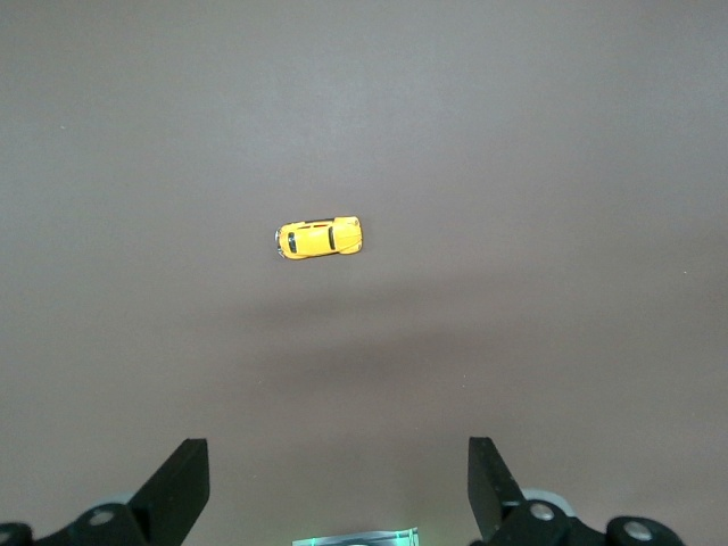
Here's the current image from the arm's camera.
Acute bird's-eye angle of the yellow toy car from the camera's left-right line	4 deg
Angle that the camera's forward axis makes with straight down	12 deg
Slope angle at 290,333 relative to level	0 deg
